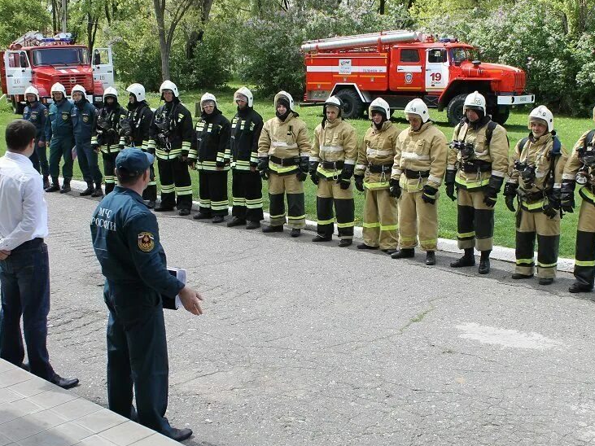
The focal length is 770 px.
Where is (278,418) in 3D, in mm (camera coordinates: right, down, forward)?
(-125, 1317, 5188)

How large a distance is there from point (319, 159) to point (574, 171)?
143 inches

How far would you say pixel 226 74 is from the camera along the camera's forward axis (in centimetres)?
4153

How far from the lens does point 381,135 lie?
32.2ft

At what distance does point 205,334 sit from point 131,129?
6838 millimetres

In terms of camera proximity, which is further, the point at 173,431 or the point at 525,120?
the point at 525,120

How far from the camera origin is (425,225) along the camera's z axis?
9255mm

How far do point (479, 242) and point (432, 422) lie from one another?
4.12 meters

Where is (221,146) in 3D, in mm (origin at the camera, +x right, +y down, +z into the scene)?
(-1141, -1148, 11618)

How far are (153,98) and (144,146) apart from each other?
2317 cm

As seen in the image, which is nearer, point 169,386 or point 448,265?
point 169,386

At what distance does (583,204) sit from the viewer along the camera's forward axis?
26.3 ft

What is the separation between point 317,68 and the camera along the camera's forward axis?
2643 centimetres

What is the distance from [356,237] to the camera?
10824mm

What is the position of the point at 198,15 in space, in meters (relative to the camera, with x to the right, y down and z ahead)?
(-5.20, -10.85, 40.32)

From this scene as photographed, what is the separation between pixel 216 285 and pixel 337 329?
1.93 metres

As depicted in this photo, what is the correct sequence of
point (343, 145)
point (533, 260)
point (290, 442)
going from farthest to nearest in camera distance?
point (343, 145) → point (533, 260) → point (290, 442)

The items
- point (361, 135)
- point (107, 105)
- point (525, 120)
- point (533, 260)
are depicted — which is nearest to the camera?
point (533, 260)

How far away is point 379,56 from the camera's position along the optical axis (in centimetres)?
2481

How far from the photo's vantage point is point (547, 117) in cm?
821

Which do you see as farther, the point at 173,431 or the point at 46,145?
the point at 46,145

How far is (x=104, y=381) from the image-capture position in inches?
230

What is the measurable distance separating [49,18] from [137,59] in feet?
42.8
